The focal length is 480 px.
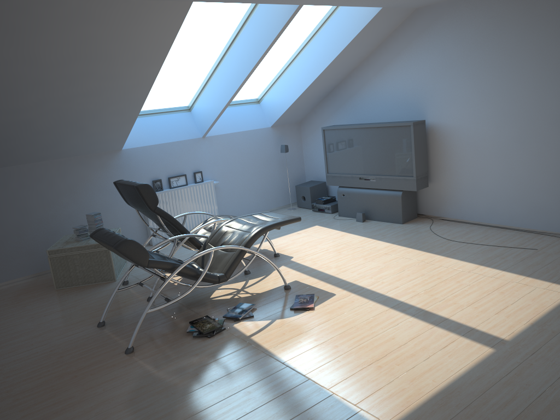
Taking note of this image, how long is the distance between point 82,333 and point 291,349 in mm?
2106

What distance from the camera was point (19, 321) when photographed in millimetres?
5051

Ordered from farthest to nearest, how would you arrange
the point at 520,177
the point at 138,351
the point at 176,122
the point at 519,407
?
the point at 176,122 → the point at 520,177 → the point at 138,351 → the point at 519,407

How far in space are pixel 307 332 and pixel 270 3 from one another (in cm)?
340

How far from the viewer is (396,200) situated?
6998 mm

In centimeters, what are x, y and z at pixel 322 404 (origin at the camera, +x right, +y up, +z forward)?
(27, -125, 311)

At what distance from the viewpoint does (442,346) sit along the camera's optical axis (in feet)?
11.9

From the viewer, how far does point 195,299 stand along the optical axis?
16.7ft

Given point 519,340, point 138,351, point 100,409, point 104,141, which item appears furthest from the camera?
point 104,141

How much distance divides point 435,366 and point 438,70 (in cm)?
444

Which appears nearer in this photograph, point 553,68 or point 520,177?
point 553,68

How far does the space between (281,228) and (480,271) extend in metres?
3.33

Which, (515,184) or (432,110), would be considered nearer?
(515,184)

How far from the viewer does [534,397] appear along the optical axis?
2940mm

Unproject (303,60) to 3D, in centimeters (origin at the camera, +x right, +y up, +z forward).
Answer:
(37, 233, 758)

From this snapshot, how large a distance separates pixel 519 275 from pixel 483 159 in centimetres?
204

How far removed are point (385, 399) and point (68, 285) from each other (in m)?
4.32

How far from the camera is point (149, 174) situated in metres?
7.37

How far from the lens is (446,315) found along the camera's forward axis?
4.11 metres

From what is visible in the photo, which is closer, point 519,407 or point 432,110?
point 519,407

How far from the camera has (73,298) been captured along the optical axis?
5539mm

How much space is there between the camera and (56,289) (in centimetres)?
590

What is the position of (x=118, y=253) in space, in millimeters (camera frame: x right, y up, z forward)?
(-1395, -375, 4188)
